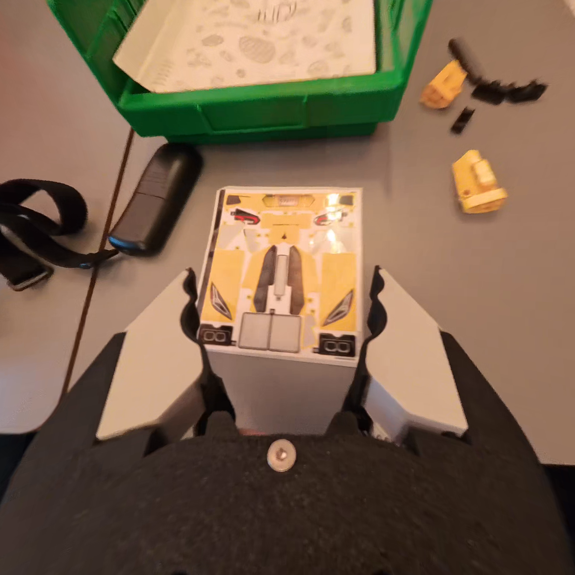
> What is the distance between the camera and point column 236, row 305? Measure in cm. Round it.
Roughly 17 cm from the viewpoint.
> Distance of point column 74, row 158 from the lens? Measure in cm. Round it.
24 cm, roughly.
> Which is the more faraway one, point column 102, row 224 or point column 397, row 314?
Point column 102, row 224 is further.
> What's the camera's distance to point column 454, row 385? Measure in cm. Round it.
About 7 cm.
